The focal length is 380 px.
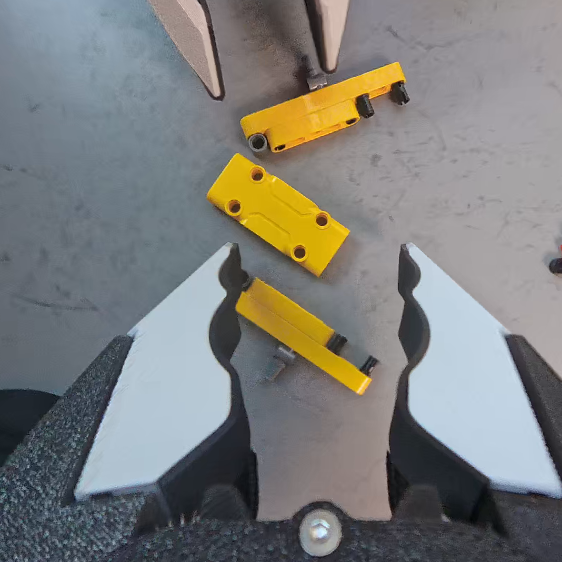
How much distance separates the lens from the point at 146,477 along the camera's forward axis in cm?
6.5

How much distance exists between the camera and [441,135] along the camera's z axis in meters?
0.160

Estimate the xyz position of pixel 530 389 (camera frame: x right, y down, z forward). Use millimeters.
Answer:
(51, 22, 71)

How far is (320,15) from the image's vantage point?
129mm

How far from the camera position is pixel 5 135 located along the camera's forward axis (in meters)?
0.175

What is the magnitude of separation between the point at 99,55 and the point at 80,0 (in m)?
0.025

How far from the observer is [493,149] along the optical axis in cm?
15.8

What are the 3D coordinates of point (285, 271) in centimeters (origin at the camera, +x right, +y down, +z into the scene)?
(0.4, -0.4, 16.5)

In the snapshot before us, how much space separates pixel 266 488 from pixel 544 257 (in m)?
0.156

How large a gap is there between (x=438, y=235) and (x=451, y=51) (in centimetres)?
8.1

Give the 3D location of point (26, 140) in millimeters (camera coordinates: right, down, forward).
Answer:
(-102, -58, 174)

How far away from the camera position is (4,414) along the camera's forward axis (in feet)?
0.511

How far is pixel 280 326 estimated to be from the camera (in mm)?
158

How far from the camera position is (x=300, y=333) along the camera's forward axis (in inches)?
6.18

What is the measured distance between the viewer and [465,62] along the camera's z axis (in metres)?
0.160
